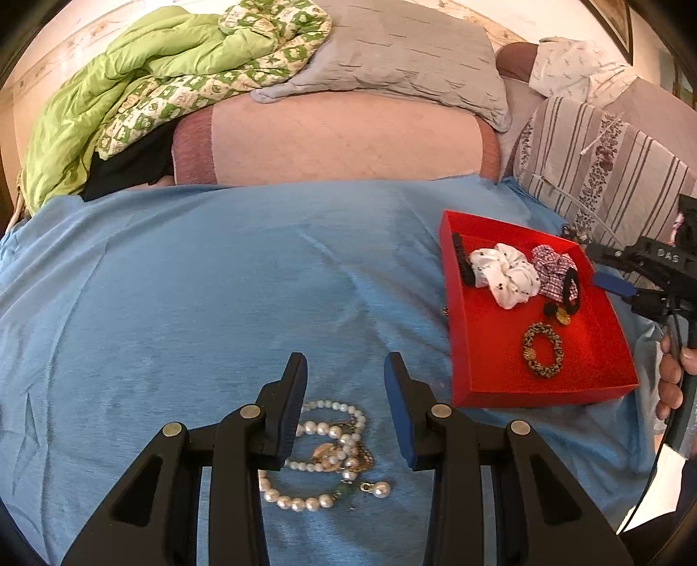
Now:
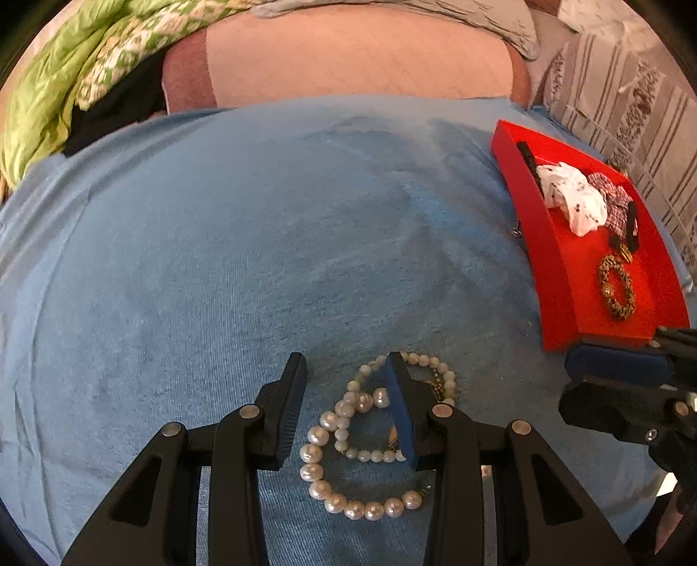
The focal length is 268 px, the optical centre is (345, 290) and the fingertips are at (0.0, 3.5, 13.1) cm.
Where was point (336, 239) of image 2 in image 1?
[293, 319]
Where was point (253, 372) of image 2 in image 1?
[227, 406]
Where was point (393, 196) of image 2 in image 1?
[341, 286]
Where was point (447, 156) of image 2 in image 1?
[398, 245]
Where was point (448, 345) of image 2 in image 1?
[365, 398]
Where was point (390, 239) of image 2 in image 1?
[332, 321]
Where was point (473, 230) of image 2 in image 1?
[402, 313]
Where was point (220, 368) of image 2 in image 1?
[205, 400]
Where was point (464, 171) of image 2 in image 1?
[409, 259]
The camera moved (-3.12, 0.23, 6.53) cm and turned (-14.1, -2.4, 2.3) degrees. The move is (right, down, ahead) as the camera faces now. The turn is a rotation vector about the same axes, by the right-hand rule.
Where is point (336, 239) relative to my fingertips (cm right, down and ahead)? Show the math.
Same point in image 1: (293, 319)
Lens distortion: small
Corrected for the turn = (293, 319) rotated by (14.1, 2.4, -2.3) degrees = (304, 255)
Disparity in x = 304 - 336 = -32 px
Pixels from centre = 304 - 345 = -41 px
Depth = (focal length * move right - pixels from centre * move ahead) / disparity = (268 * (-3.12) - (-41) * 6.53) / (-32) = (-836.16 - (-267.73)) / (-32) = -568.43 / (-32) = 17.8 cm
Right of the camera = (x - centre x) * depth / focal length = (336 - 345) * 17.8 / 268 = -0.6 cm
Down from the camera = (y - centre y) * depth / focal length = (239 - 290) * 17.8 / 268 = -3.4 cm
Offset = (right, down, depth) - fingertips = (-0.6, -3.4, 17.8) - (0.0, 3.5, 13.1) = (-0.6, -6.9, 4.7) cm
Would closing now pinch that exact spot? no
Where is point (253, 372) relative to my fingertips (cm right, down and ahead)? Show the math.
Same point in image 1: (227, 406)
Lens distortion: too large to triangulate
Depth ≈ 12.3 cm
Right of the camera ≈ -4.6 cm
Down from the camera ≈ 4.1 cm
Offset = (right, down, depth) - fingertips = (-4.6, 4.1, 12.3) - (0.0, 3.5, 13.1) = (-4.6, 0.6, -0.8) cm
Would closing now pinch that exact spot? maybe
